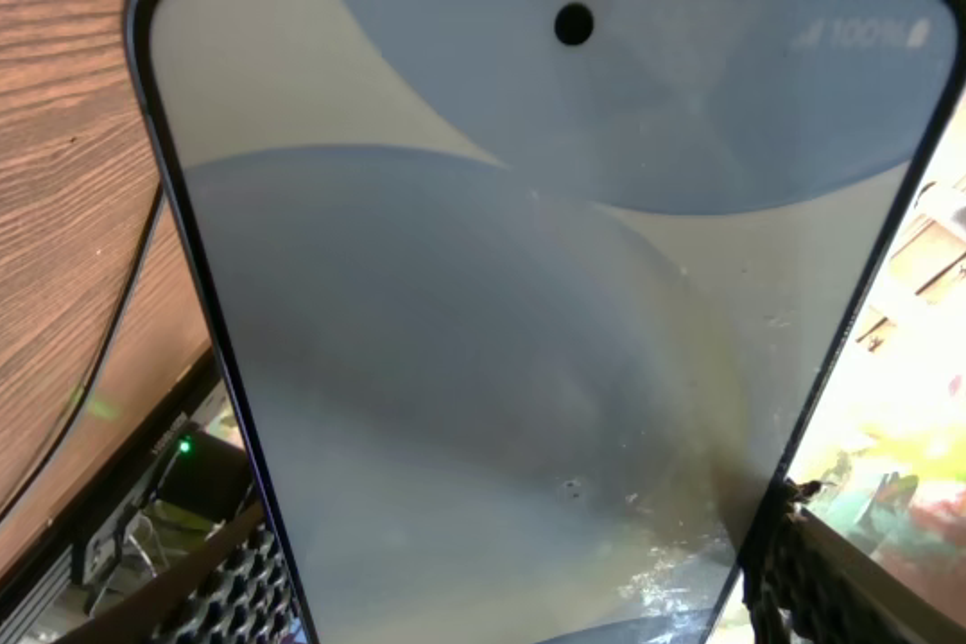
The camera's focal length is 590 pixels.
I need to line up with the phone at 538,205. How far sideways (m)? Use signs: + is left.
Answer:
-0.006
End effector frame, image vertical: up or down toward the phone at 538,205?
Answer:
up
